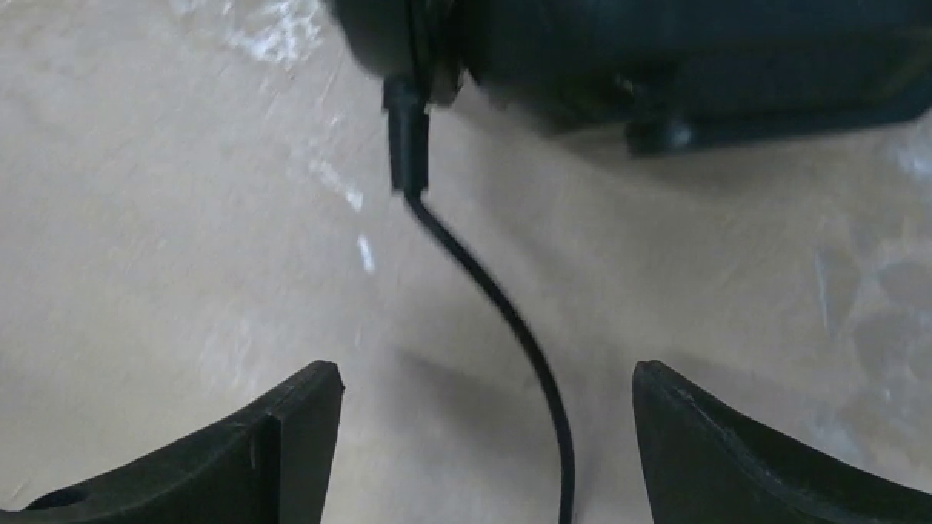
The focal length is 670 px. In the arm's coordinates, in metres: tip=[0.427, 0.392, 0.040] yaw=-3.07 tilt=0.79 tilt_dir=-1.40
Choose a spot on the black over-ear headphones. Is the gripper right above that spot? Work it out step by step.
Black over-ear headphones: at (694, 34)
Spot straight below the gripper: (494, 354)
Offset right in the picture ≈ 0.034 m
Offset up in the picture ≈ 0.060 m
Picture right, in the arm's axes = (cos(yaw), sin(yaw)) = (cos(-3.07), sin(-3.07)) = (-0.997, -0.072)
Picture up, in the arm's axes = (-sin(yaw), cos(yaw)) = (0.072, -0.997)
Move = offset right × picture right + offset up × picture up = 0.034 × (-0.997, -0.072) + 0.060 × (0.072, -0.997) = (-0.030, -0.062) m
Target = tip + move = (0.427, 0.392) + (-0.030, -0.062) = (0.397, 0.330) m
Length of the move = √((-0.030)² + (-0.062)²) = 0.069 m
Lined up (within 0.02 m)? 0.069 ≥ 0.02, so no
